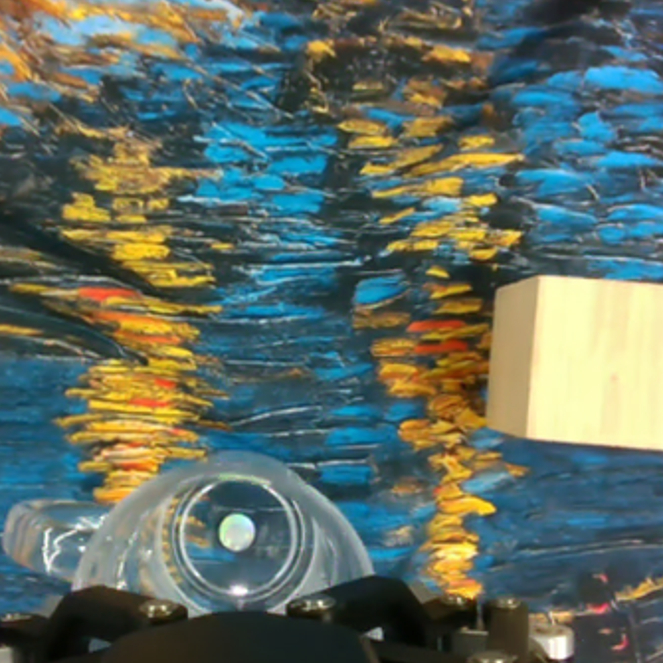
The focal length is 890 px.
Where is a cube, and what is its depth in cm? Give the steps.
Location: (594, 339)
Endpoints: (586, 444), (598, 279)
Apparent size = sqrt((598 - 586)**2 + (444 - 279)**2) = 165 px
Physical size ~ 6.2 cm
Distance from the camera = focal length * physical size / apparent size = 890 * 6.2 / 165 = 33.4 cm
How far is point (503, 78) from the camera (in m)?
0.389
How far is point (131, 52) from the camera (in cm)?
39.1
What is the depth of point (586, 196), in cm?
38.9
